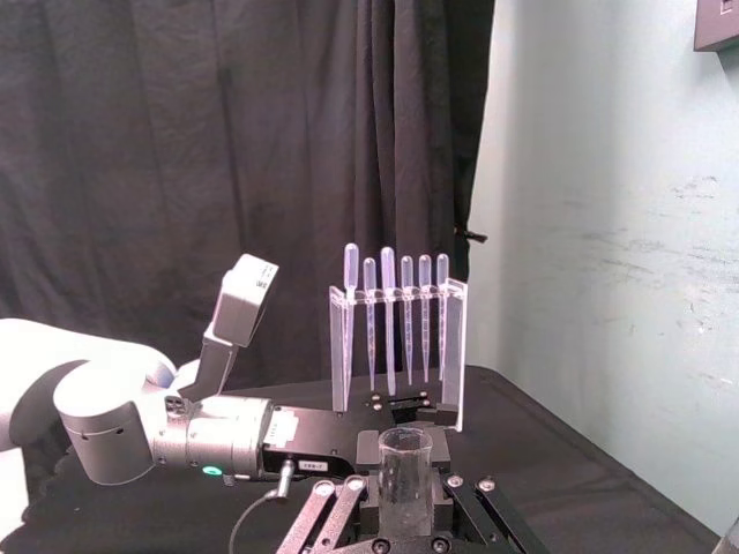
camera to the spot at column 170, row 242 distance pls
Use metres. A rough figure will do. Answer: About 1.15 metres from the camera.
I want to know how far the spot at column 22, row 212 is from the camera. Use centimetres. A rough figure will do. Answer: Approximately 111 centimetres.
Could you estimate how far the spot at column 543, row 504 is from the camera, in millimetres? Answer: 444 millimetres.
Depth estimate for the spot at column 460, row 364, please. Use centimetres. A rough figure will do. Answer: 57 centimetres or so.
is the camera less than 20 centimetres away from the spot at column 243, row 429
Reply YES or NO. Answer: NO
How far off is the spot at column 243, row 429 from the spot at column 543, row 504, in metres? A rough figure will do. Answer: Close to 0.31 metres.
